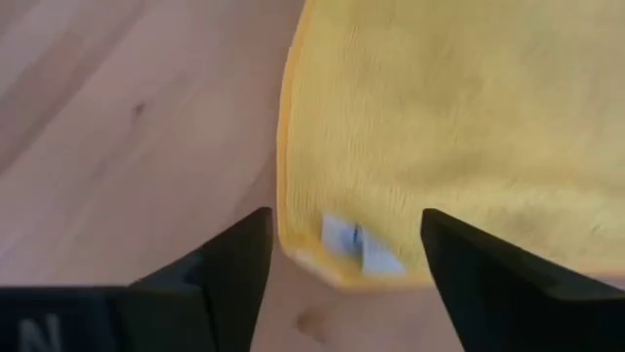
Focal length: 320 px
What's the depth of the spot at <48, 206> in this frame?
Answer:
It's roughly 13.2 centimetres from the lens.
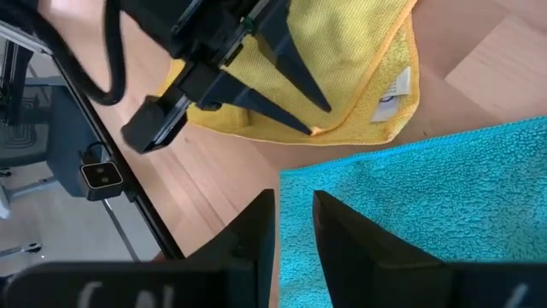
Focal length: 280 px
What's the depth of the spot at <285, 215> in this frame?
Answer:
It's roughly 25.3 centimetres from the lens.
